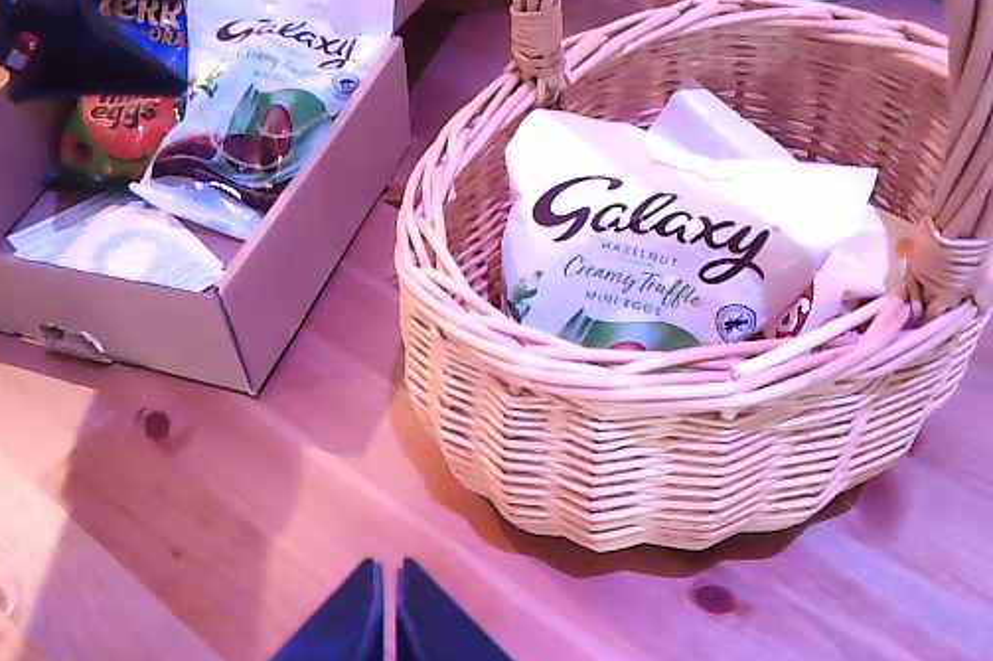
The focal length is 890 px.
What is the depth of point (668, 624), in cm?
32.3
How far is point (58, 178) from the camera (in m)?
0.527
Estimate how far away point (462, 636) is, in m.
0.104
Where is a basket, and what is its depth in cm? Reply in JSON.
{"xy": [605, 448], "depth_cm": 27.1}
